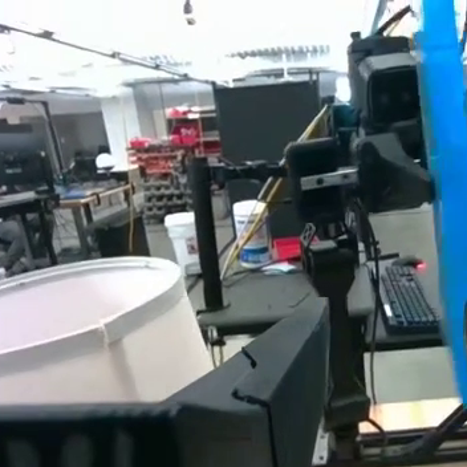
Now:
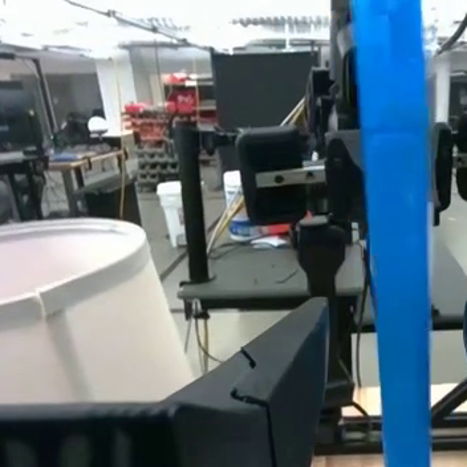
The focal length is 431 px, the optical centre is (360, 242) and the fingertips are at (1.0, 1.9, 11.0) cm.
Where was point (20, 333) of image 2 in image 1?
[88, 360]
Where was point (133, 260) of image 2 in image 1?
[172, 293]
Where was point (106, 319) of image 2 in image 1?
[155, 346]
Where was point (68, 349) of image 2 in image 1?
[127, 375]
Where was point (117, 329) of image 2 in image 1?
[164, 355]
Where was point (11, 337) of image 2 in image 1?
[81, 363]
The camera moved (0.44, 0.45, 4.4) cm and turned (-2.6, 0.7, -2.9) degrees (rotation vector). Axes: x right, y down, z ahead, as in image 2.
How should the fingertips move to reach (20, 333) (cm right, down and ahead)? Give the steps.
Same point in image 1: (88, 360)
Lens distortion: small
Corrected for the turn = (88, 360) rotated by (2.6, -0.7, 2.9) degrees = (78, 326)
Parallax in x = 78 - 20 = 58 px
Pixels from centre = 78 - 360 = -282 px
Depth = (focal length * move right - pixels from centre * move ahead) / parallax = (431 * 0.44 - (-282) * 4.4) / 58 = (189.64 - (-1240.8)) / 58 = 1430.44 / 58 = 24.7 cm
Right of the camera: about -19.8 cm
Down from the camera: about 5.3 cm
Offset = (right, down, depth) - fingertips = (-19.8, 5.3, 24.7) - (1.0, 1.9, 11.0) = (-20.8, 3.4, 13.7) cm
Would closing now pinch that exact spot? no
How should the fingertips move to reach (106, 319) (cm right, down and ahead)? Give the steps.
Same point in image 1: (155, 346)
Lens distortion: small
Corrected for the turn = (155, 346) rotated by (2.6, -0.7, 2.9) degrees = (146, 316)
Parallax in x = 146 - 106 = 40 px
Pixels from centre = 146 - 360 = -214 px
Depth = (focal length * move right - pixels from centre * move ahead) / parallax = (431 * 0.44 - (-214) * 4.4) / 40 = (189.64 - (-941.6)) / 40 = 1131.24 / 40 = 28.3 cm
Right of the camera: about -16.9 cm
Down from the camera: about 5.0 cm
Offset = (right, down, depth) - fingertips = (-16.9, 5.0, 28.3) - (1.0, 1.9, 11.0) = (-17.9, 3.1, 17.3) cm
Would closing now pinch that exact spot? no
